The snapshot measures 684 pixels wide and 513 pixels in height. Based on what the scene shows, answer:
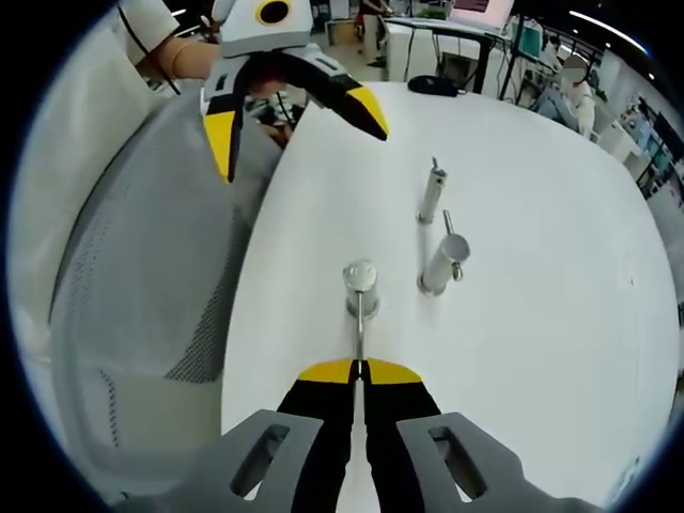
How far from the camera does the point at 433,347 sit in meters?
0.16

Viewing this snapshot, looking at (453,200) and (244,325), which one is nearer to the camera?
(244,325)

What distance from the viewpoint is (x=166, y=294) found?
0.18m

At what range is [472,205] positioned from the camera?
0.22 metres

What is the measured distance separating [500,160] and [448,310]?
9.68 inches

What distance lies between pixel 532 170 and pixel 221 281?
479 millimetres

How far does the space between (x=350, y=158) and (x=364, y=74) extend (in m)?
3.05

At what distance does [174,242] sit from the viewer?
18.8 cm

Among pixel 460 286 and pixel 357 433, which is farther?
pixel 460 286

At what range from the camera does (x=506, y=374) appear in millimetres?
143

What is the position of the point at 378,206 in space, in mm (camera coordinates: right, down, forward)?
(26, -54, 227)

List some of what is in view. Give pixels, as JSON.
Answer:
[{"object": "mesh chair", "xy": [140, 300]}]

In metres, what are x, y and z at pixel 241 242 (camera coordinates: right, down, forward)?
(-0.153, -0.024, 0.281)

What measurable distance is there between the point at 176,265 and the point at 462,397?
0.995ft

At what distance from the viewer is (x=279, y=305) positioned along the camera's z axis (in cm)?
18.6

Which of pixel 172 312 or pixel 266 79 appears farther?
pixel 172 312

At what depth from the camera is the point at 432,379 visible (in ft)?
0.49

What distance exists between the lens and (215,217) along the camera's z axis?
23.9 centimetres
